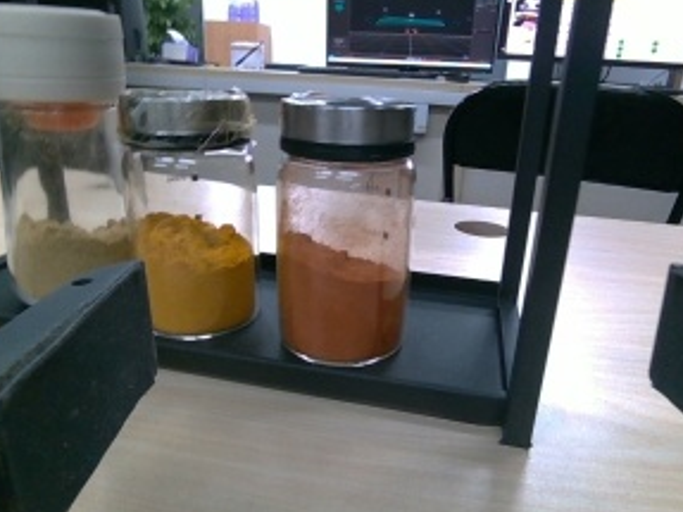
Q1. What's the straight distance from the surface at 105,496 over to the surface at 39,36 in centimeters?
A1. 19.9 cm

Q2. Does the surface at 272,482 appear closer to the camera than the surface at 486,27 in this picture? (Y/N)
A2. Y

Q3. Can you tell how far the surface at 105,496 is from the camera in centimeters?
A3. 18.9 cm

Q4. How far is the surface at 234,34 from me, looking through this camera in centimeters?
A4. 381.5 cm

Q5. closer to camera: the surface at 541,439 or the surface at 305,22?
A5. the surface at 541,439

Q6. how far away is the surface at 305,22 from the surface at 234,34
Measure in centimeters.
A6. 55.6 cm

